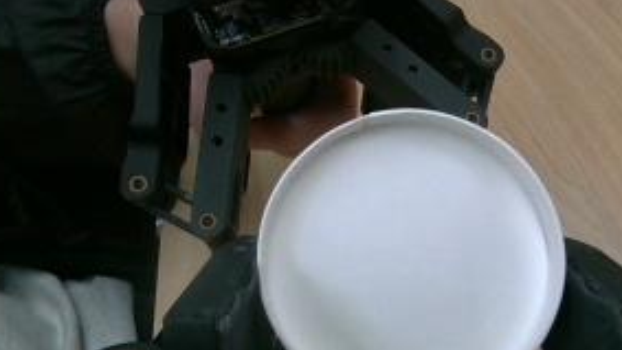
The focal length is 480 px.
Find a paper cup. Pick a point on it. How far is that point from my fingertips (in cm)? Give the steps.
Where the fingertips would meet: pixel (401, 272), depth ≈ 11.2 cm
Paper cup: pixel (412, 254), depth ≈ 8.5 cm
Forward = object depth − fingertip depth = 8.5 − 11.2 = -2.7 cm
Right of the fingertips ≈ 0.0 cm
Down from the fingertips ≈ -0.5 cm
Total distance = √(forward² + right² + down²) = √((-2.7)² + 0.0² + (-0.5)²) = 2.7 cm
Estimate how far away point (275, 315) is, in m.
0.081
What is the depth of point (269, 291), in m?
0.082
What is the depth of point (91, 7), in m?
0.230
